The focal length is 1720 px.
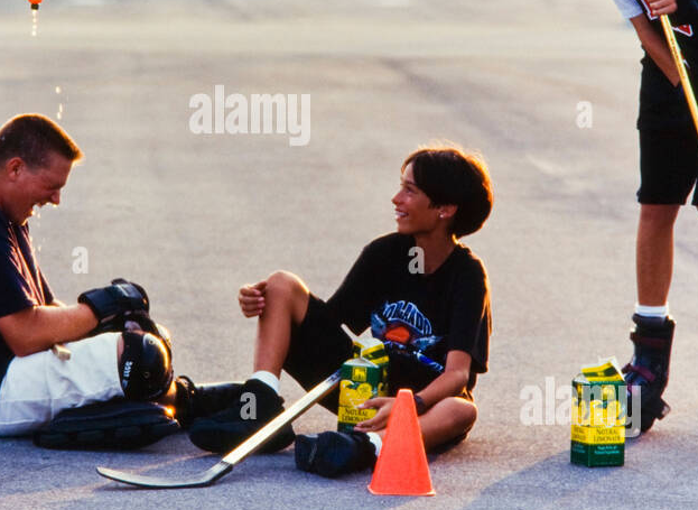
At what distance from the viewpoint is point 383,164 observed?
12.6 m

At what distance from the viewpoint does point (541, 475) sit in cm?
552

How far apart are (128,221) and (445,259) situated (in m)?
4.60

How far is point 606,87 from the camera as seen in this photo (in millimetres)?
17460

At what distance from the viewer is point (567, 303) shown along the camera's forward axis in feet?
27.3

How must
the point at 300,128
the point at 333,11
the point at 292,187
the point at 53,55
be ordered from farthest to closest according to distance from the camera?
the point at 333,11 → the point at 53,55 → the point at 300,128 → the point at 292,187

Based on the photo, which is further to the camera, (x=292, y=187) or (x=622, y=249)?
(x=292, y=187)

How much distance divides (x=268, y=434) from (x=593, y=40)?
18503mm

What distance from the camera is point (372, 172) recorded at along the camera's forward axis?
40.1 feet

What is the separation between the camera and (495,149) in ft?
44.3

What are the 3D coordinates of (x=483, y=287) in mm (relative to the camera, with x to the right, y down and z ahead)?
(448, 107, 5775)

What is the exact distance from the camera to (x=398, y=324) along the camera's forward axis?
5953 mm

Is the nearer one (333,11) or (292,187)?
(292,187)

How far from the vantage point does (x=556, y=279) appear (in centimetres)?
887

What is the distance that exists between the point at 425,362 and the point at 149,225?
4432mm

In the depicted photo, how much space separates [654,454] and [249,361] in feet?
6.16

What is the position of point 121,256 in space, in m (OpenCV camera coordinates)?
(-1.22, 0.01, 9.20)

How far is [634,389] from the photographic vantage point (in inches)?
239

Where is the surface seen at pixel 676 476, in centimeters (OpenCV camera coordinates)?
(103, 70, 555)

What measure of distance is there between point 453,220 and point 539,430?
85 centimetres

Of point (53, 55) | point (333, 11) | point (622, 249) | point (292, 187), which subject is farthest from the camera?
point (333, 11)

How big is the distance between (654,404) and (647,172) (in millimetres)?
808

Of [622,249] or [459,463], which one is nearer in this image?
[459,463]
